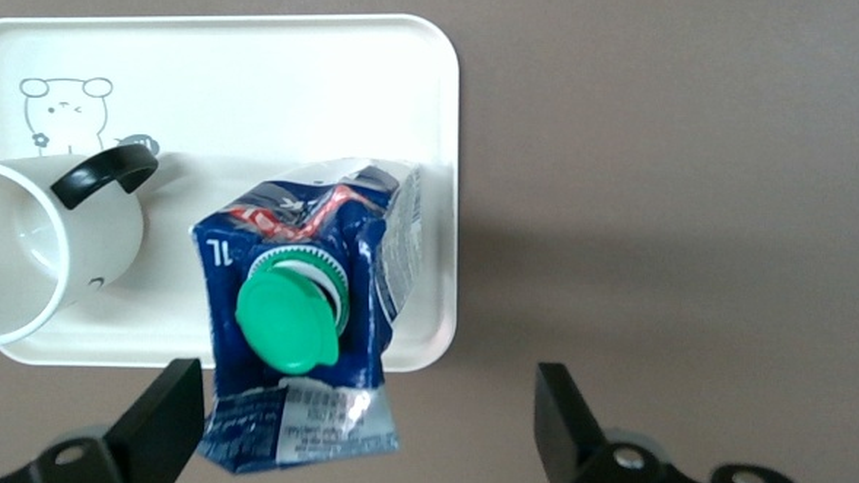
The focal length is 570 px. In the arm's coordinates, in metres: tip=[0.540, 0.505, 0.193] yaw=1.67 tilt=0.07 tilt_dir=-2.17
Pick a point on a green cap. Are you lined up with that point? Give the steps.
Green cap: pixel (286, 323)
Where the gripper would land: (375, 373)
Gap right in the image ≈ -0.024 m
Gap up in the image ≈ 0.018 m
Image right, in the arm's axes = (cos(yaw), sin(yaw)) = (cos(1.67), sin(1.67)) = (-0.099, 0.995)
Image up, in the arm's axes = (-sin(yaw), cos(yaw)) = (-0.995, -0.099)
Move = gap right × image right + gap up × image up = -0.024 × (-0.099, 0.995) + 0.018 × (-0.995, -0.099) = (-0.016, -0.026) m
New position = tip + move = (0.540, 0.505) + (-0.016, -0.026) = (0.524, 0.479) m
Distance to move = √((-0.016)² + (-0.026)²) = 0.031 m
Lined up (within 0.02 m)? 0.031 ≥ 0.02, so no
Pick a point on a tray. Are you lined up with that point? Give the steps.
Tray: pixel (238, 99)
Where the gripper would land: (375, 373)
Gap right in the image ≈ -0.104 m
Gap up in the image ≈ 0.093 m
Image right, in the arm's axes = (cos(yaw), sin(yaw)) = (cos(1.67), sin(1.67)) = (-0.099, 0.995)
Image up, in the arm's axes = (-sin(yaw), cos(yaw)) = (-0.995, -0.099)
Move = gap right × image right + gap up × image up = -0.104 × (-0.099, 0.995) + 0.093 × (-0.995, -0.099) = (-0.082, -0.113) m
New position = tip + move = (0.540, 0.505) + (-0.082, -0.113) = (0.458, 0.392) m
Distance to move = √((-0.082)² + (-0.113)²) = 0.140 m
Lined up (within 0.02 m)? 0.140 ≥ 0.02, so no
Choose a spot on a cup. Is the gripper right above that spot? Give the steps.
Cup: pixel (40, 231)
Where the gripper would land: (375, 373)
Gap right in the image ≈ -0.226 m
Gap up in the image ≈ 0.013 m
Image right, in the arm's axes = (cos(yaw), sin(yaw)) = (cos(1.67), sin(1.67)) = (-0.099, 0.995)
Image up, in the arm's axes = (-sin(yaw), cos(yaw)) = (-0.995, -0.099)
Move = gap right × image right + gap up × image up = -0.226 × (-0.099, 0.995) + 0.013 × (-0.995, -0.099) = (0.009, -0.226) m
New position = tip + move = (0.540, 0.505) + (0.009, -0.226) = (0.549, 0.279) m
Distance to move = √(0.009² + (-0.226)²) = 0.226 m
Lined up (within 0.02 m)? 0.226 ≥ 0.02, so no
